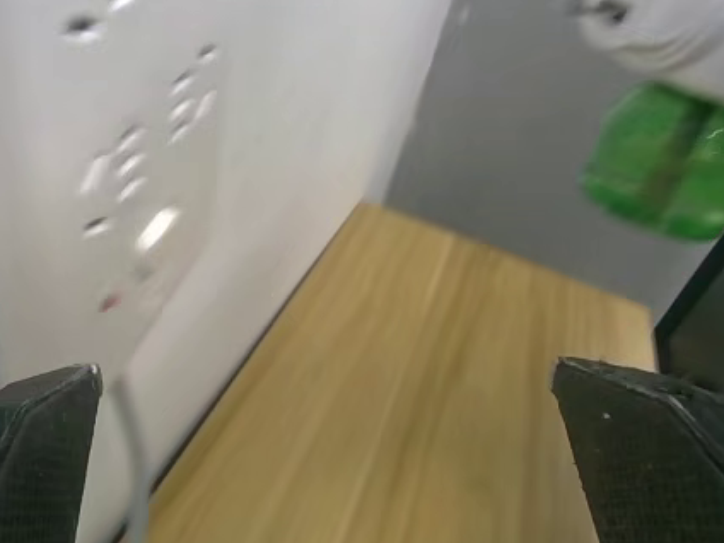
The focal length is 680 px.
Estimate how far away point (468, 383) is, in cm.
45.2
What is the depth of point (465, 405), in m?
0.434
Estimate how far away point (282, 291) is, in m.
0.452
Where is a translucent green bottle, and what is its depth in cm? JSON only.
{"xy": [678, 159], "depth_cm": 19.6}
